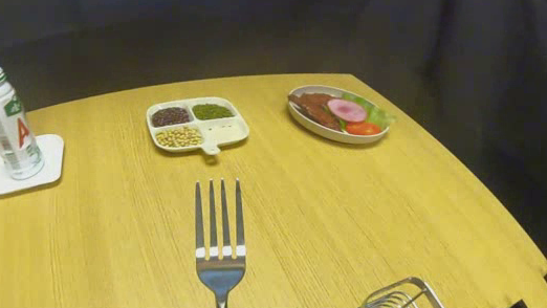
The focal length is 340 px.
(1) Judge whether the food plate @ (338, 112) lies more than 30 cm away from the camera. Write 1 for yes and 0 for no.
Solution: 1
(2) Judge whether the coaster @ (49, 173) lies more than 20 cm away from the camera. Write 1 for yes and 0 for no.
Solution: 1
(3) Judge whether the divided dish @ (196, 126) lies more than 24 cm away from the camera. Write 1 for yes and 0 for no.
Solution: 1
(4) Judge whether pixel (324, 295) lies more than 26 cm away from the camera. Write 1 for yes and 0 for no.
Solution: 1
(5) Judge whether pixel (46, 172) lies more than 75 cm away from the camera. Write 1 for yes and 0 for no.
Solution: 0
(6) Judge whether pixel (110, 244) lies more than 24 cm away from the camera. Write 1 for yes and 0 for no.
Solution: 1
